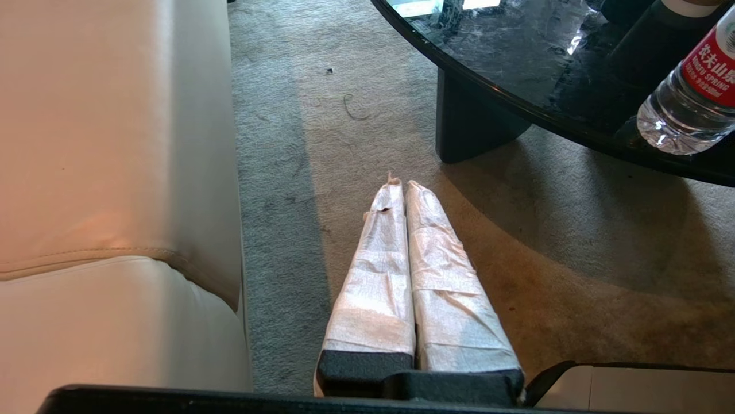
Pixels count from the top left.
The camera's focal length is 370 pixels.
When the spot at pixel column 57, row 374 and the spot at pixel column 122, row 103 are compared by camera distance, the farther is the spot at pixel column 122, row 103.
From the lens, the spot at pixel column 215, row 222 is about 0.451 meters away.
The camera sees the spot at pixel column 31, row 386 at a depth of 0.266 meters.
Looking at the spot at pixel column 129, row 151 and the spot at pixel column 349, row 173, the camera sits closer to the spot at pixel column 129, row 151.
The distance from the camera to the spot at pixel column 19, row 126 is 0.364 meters.
